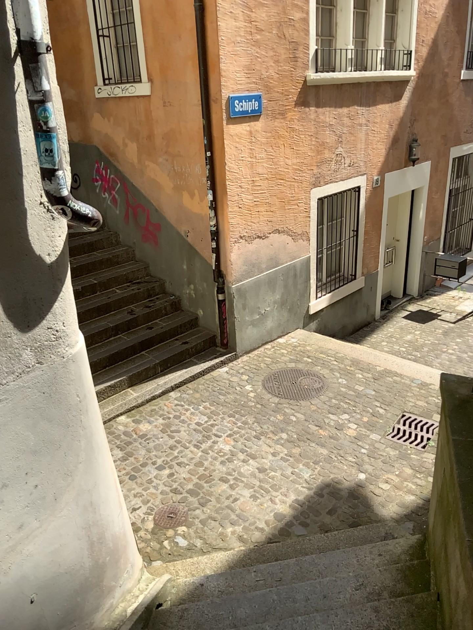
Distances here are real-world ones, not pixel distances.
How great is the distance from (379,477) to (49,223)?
358 cm

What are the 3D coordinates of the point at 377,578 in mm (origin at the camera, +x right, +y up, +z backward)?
(760, -1447, -2850)

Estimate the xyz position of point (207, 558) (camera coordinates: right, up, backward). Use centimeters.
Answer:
(-20, -161, -343)

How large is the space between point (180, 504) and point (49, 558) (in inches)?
80.8

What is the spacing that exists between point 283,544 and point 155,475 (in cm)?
137

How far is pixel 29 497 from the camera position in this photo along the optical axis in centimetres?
195

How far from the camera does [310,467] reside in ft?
14.9

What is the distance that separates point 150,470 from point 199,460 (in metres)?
0.44

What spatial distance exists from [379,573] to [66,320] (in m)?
2.22

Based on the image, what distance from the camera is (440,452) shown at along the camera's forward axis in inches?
110

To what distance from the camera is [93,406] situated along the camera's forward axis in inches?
87.9

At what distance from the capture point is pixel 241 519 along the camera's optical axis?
3.88 metres

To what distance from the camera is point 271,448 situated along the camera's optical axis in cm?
486

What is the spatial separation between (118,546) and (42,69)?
2155 millimetres

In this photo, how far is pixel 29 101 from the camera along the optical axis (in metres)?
1.61

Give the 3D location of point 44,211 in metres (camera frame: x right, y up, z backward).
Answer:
(-0.65, 0.34, -1.75)

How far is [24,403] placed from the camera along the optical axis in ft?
6.12

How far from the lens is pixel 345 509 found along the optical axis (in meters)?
3.91
